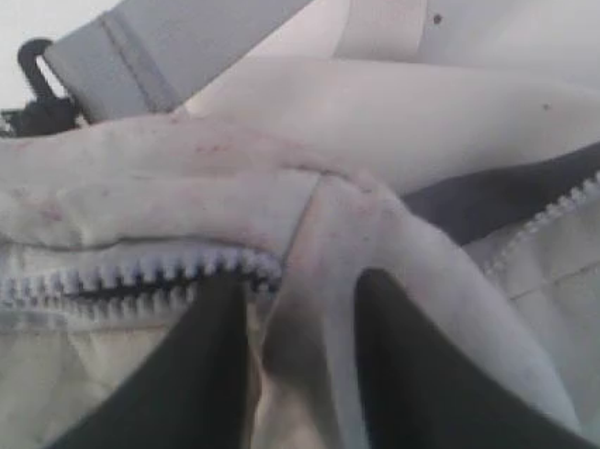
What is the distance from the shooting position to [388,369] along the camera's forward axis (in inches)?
3.66

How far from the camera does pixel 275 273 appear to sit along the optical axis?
0.12 metres

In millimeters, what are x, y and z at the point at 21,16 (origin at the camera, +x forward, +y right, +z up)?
(368, -152, 114)

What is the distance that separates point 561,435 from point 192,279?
2.67 inches

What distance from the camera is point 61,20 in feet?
1.15

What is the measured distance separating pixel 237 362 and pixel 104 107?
4.15 inches

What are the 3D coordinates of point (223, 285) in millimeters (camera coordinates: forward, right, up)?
(113, -12, -10)

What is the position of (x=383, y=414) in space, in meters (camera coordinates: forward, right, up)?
(0.098, 0.011, -0.026)

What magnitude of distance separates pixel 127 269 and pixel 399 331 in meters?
0.05

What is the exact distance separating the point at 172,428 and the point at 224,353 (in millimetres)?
24

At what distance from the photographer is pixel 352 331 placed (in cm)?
12.4

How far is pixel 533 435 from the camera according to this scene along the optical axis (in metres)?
0.07

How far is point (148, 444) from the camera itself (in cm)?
7.3

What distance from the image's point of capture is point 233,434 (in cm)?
10.7

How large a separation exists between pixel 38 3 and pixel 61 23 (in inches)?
1.04

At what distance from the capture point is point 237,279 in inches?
4.61

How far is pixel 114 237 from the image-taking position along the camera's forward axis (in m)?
0.13

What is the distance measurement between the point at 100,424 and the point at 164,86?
13.3 cm
